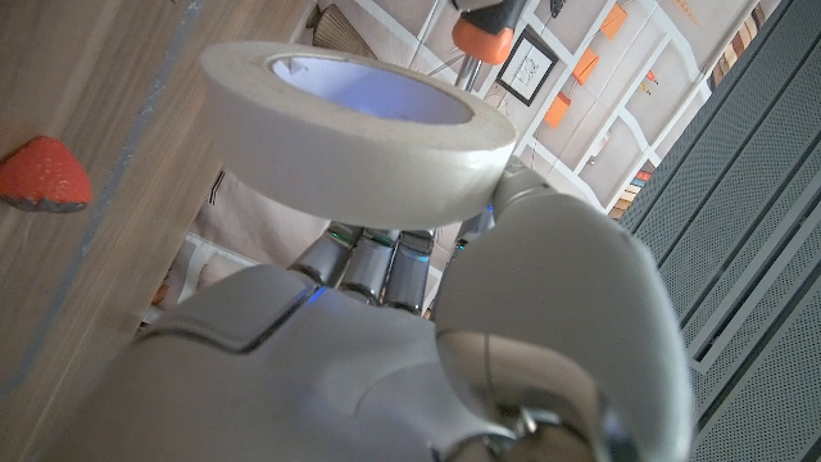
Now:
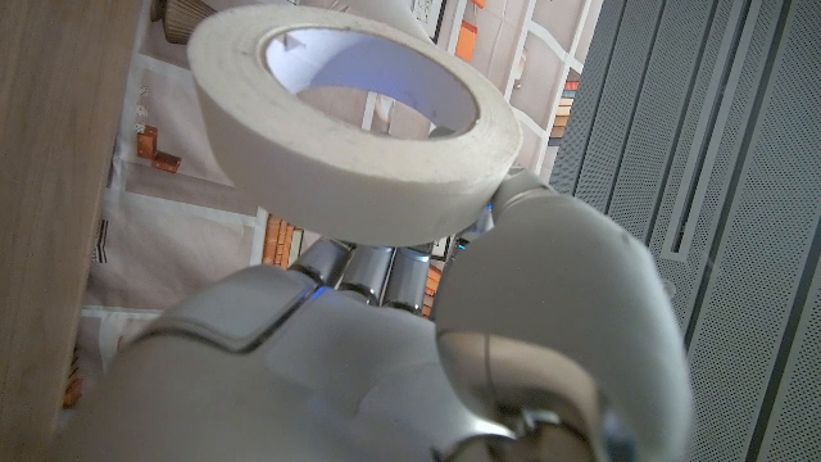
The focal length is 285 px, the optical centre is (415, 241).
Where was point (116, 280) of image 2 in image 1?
[215, 220]
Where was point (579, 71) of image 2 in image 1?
[655, 165]
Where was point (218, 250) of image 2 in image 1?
[296, 222]
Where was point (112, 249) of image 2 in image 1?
[221, 195]
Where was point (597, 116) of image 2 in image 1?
[660, 197]
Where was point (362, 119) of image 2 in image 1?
hidden
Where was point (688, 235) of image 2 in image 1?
[716, 350]
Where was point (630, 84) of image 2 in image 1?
[705, 178]
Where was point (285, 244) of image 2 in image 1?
hidden
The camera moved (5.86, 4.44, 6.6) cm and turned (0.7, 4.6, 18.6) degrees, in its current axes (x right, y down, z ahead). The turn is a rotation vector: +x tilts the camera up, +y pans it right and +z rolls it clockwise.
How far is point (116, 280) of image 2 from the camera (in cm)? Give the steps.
Match in image 1: (215, 220)
Lens distortion: small
Corrected for the turn = (215, 220) rotated by (-0.7, -4.6, -18.6) degrees = (184, 295)
Parallax in x = 184 - 116 = 68 px
Pixels from centre = 184 - 415 = -231 px
Depth = (focal length * move right - pixels from centre * move ahead) / parallax = (285 * 5.86 - (-231) * 6.6) / 68 = (1670.1 - (-1524.6)) / 68 = 3194.7 / 68 = 47.0 cm
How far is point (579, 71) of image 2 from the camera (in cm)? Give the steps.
Match in image 1: (655, 165)
Lens distortion: small, but non-square pixels can throw off triangulation
Depth: about 71.4 cm
